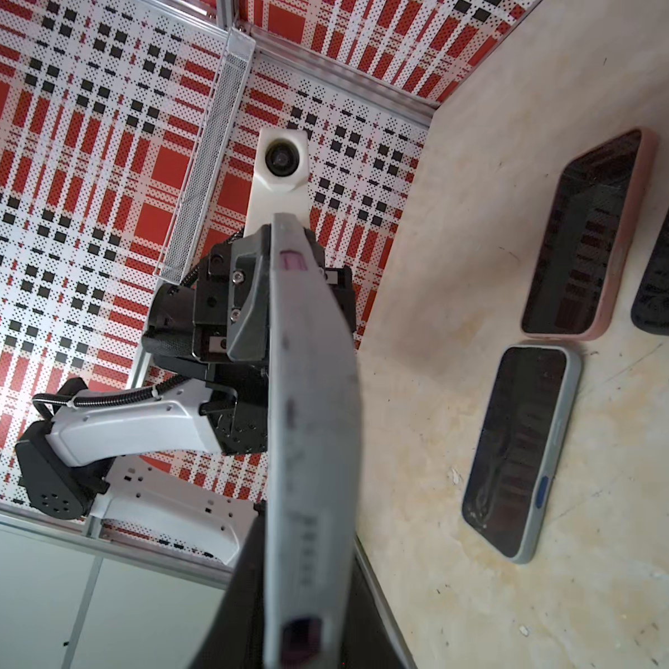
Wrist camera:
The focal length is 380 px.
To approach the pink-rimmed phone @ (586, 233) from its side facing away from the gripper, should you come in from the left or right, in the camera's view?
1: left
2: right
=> 2: right
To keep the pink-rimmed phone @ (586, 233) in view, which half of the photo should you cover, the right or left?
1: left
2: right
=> 1: left
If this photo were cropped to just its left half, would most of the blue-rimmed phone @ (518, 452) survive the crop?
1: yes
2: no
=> 2: no
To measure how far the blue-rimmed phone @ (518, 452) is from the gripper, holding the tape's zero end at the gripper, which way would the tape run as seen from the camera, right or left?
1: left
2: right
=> 2: right
